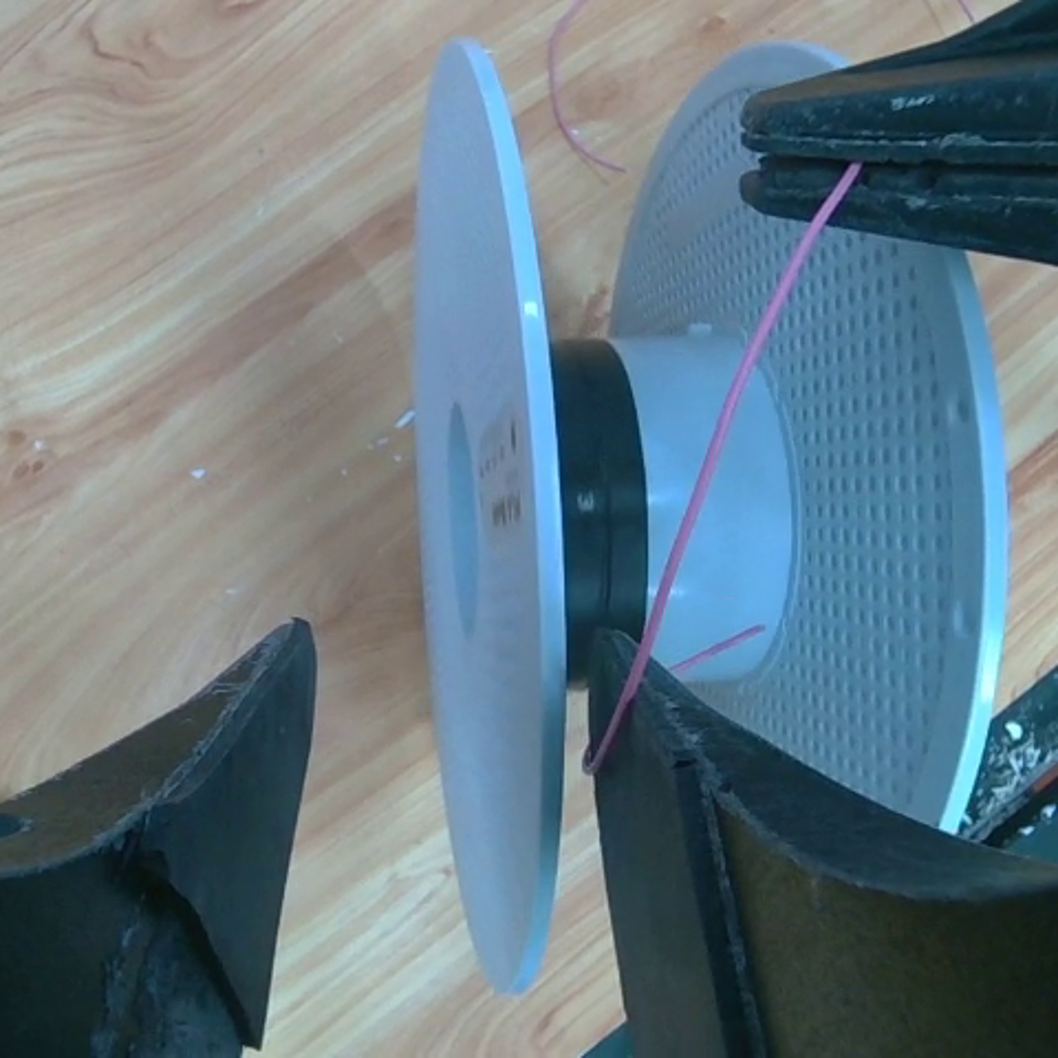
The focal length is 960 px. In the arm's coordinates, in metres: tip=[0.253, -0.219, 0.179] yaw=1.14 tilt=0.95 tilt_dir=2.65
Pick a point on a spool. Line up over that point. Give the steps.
Spool: at (847, 549)
Going straight down, the gripper lands at: (405, 617)
Offset right in the image: about 0.069 m
Offset up in the image: about 0.017 m
Image right, in the arm's axes = (cos(yaw), sin(yaw)) = (cos(1.14), sin(1.14)) = (0.418, 0.909)
Image up, in the arm's axes = (-sin(yaw), cos(yaw)) = (-0.909, 0.418)
Move = offset right * image right + offset up * image up = 0.069 * (0.418, 0.909) + 0.017 * (-0.909, 0.418) = (0.013, 0.070) m
Target = tip + move = (0.253, -0.219) + (0.013, 0.070) = (0.266, -0.149) m
Distance to move = sqrt(0.013^2 + 0.070^2) = 0.071 m
Lined up to begin with (within 0.02 m)? 0.071 >= 0.02, so no
